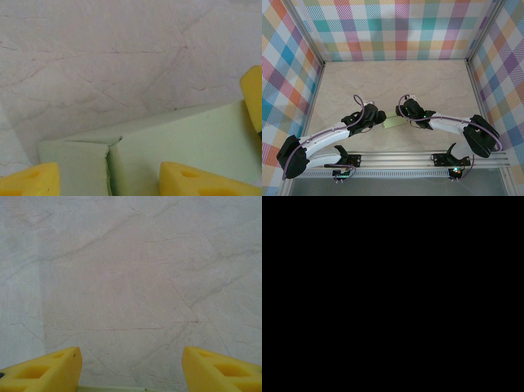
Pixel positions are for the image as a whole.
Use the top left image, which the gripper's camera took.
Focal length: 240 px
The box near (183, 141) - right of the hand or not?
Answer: Yes.
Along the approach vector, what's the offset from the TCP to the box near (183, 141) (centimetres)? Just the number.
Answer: 1.8
